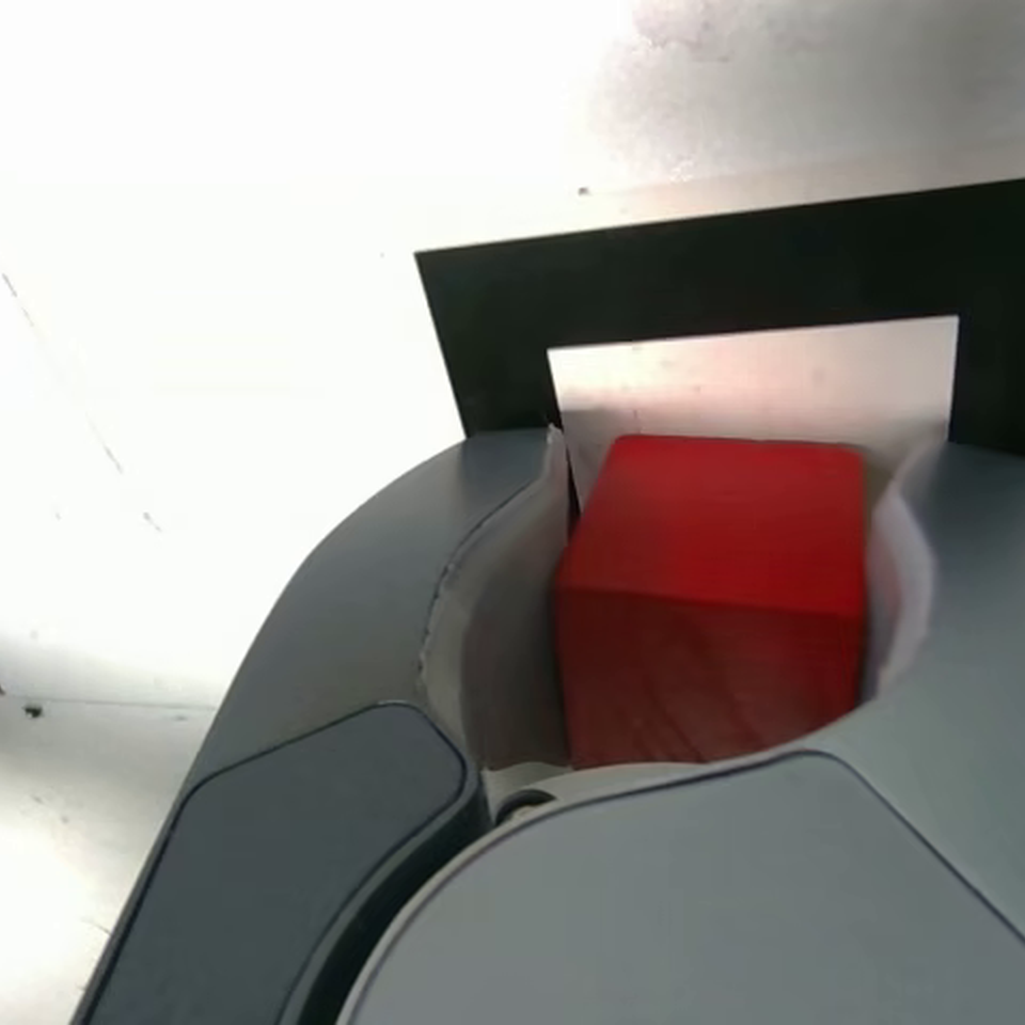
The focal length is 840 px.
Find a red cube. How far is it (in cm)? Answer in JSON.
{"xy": [707, 581], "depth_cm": 10.9}
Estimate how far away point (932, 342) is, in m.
0.120
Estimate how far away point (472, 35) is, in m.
0.109
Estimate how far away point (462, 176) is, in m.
0.121
